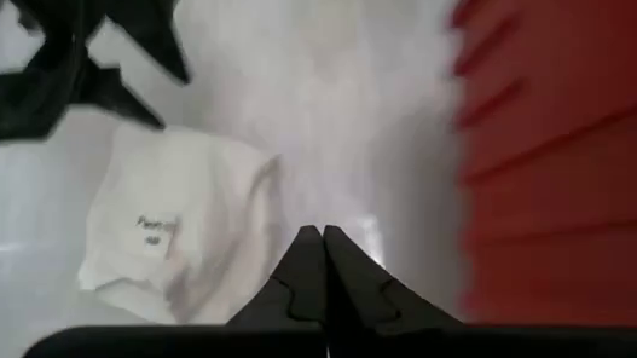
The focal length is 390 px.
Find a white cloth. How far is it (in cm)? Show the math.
Pixel: (180, 261)
Edges: (89, 211), (271, 242)
Size in pixels = √((271 − 89)² + (242 − 211)²) = 185 px
True size ≈ 15.8 cm
Distance from the camera = focal length × true size ÷ size in pixels = 390 × 15.8 ÷ 185 = 33.3 cm
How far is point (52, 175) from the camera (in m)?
0.34
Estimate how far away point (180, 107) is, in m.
0.35
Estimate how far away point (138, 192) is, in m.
0.33
